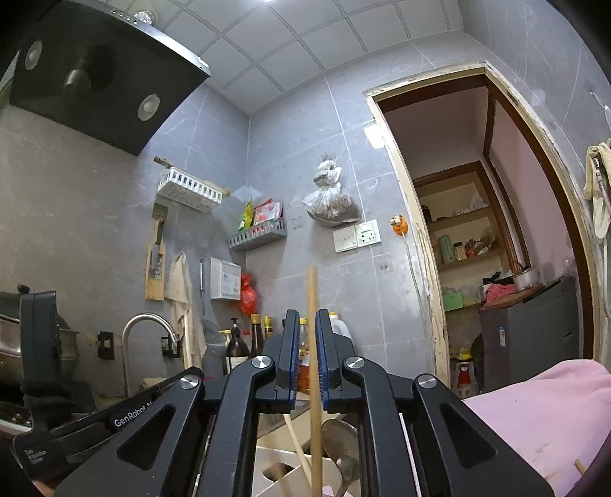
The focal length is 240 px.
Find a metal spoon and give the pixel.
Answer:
(339, 439)

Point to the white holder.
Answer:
(290,472)

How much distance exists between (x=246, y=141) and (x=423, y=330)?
1362mm

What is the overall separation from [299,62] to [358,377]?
1.506 metres

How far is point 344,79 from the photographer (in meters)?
1.028

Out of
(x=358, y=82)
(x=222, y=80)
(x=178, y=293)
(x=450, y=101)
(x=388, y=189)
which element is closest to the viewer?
(x=178, y=293)

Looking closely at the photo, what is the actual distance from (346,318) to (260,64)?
4.593 ft

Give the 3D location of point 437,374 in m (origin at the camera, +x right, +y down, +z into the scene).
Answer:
(0.424, 0.377, 0.583)

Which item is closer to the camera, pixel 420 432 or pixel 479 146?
pixel 420 432

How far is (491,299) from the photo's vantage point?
4.095ft

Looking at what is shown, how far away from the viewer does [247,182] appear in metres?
1.224

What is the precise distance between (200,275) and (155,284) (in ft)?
0.681

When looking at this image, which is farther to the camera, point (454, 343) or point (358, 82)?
point (454, 343)

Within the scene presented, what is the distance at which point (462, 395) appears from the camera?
43.79 inches

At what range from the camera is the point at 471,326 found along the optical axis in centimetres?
150.3

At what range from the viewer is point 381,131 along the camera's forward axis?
0.864 m

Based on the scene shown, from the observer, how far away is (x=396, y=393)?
0.064 m

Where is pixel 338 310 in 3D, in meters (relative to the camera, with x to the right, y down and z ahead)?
(0.125, 0.193, 0.802)

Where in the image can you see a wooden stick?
(312,290)

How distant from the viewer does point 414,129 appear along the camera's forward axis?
5.173ft
